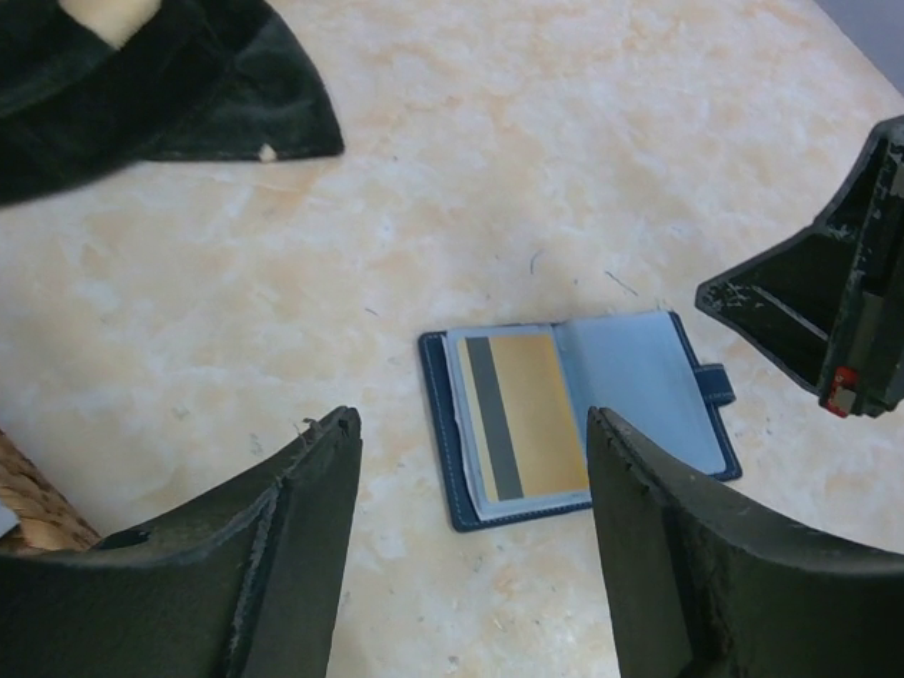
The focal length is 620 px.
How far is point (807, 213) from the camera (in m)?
0.444
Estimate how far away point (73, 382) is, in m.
0.281
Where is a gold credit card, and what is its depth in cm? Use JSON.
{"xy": [527, 436], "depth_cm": 30.6}
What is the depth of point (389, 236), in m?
0.355
